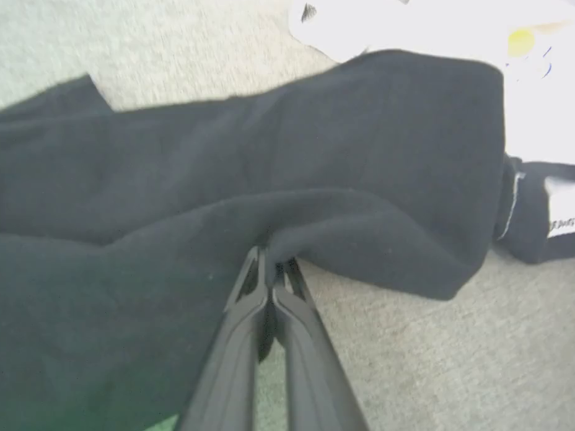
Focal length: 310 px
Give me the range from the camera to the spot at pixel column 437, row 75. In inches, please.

Close to 5.3 inches.

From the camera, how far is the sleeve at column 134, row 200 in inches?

Estimated at 4.1 inches.

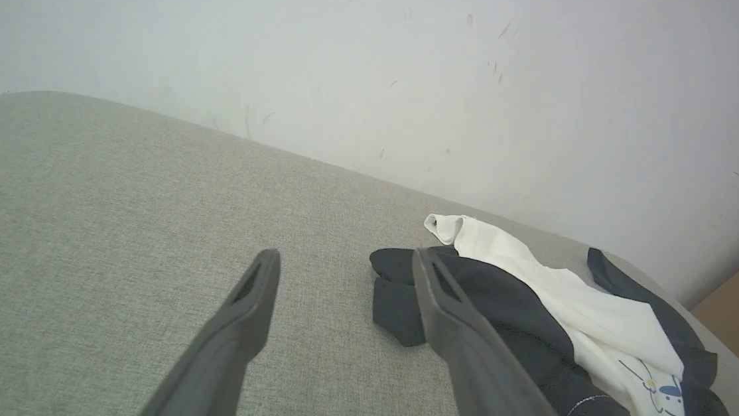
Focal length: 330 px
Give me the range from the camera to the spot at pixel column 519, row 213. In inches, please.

Close to 29.3 inches.

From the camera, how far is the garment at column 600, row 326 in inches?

Estimated at 11.3 inches.

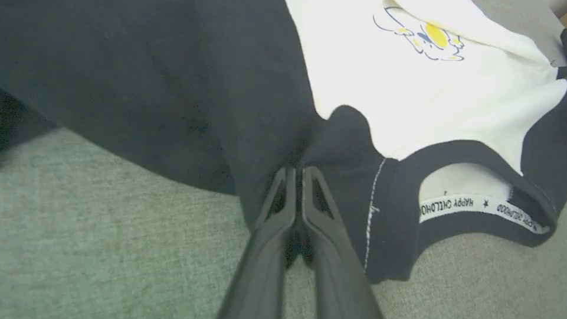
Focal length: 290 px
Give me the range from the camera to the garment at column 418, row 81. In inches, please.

Close to 7.5 inches.

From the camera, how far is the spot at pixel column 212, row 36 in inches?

Estimated at 5.1 inches.

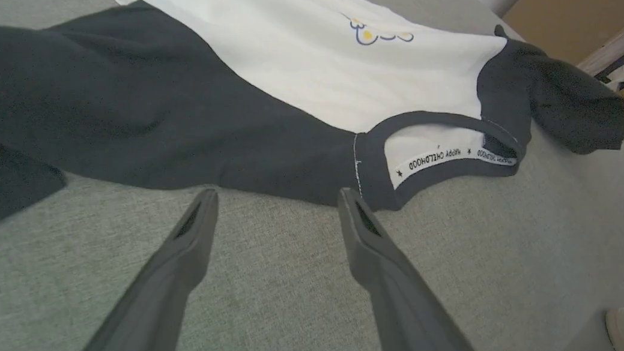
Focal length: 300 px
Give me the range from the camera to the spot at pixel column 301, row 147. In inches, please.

Close to 7.6 inches.

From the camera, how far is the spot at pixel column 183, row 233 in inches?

Estimated at 3.1 inches.

